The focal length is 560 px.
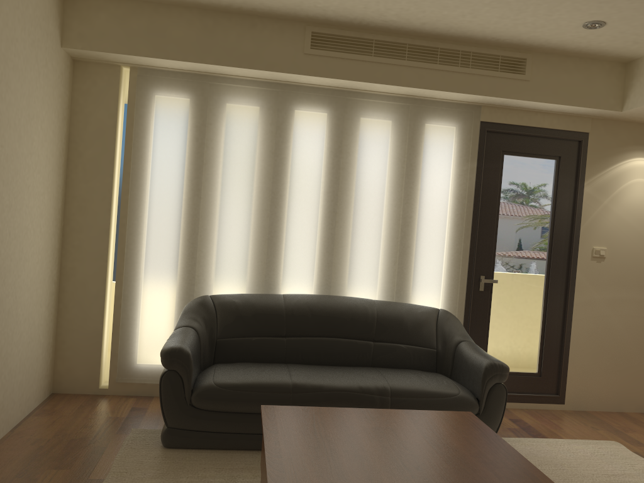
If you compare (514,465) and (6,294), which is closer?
(514,465)

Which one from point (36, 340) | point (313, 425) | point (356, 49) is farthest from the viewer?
point (356, 49)

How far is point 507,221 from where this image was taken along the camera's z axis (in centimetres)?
489

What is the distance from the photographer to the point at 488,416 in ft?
12.3

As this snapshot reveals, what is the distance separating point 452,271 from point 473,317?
0.46 meters

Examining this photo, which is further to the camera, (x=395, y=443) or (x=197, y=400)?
(x=197, y=400)

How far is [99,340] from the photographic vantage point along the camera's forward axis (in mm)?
4402

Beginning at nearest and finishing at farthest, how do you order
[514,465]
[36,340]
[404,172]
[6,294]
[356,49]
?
[514,465]
[6,294]
[36,340]
[356,49]
[404,172]

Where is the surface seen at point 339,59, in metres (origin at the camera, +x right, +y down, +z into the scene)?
(0.14, -1.40, 4.28)

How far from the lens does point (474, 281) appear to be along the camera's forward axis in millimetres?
4834

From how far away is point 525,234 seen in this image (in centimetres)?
492

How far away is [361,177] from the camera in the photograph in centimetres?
462

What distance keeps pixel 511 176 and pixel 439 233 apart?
0.84 metres

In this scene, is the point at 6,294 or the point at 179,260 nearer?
the point at 6,294

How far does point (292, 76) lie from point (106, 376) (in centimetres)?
304

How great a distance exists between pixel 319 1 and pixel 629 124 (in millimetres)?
3036

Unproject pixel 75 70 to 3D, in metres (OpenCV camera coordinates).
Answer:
(-1.91, -1.32, 4.31)

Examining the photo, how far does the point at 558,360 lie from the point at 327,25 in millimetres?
3479

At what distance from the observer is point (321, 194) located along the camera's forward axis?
4.58 meters

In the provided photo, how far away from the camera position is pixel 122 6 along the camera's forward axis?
13.3 feet

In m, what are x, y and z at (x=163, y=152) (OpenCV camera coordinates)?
(-1.25, -0.70, 4.40)

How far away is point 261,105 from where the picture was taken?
4.49 m

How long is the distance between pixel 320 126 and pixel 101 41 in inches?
68.7
